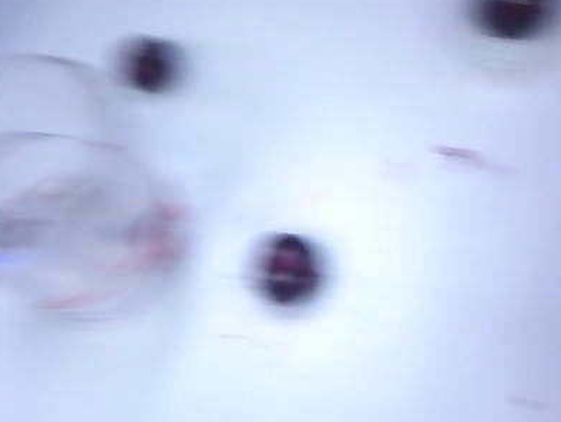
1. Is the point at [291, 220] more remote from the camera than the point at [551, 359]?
Yes.
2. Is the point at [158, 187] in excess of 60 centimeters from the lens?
No.
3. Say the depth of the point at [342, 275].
The camera is 26.8 centimeters from the point at [342, 275].
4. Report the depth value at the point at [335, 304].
It's about 26.4 centimeters away.
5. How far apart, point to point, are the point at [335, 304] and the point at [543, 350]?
It's about 7.6 centimeters.
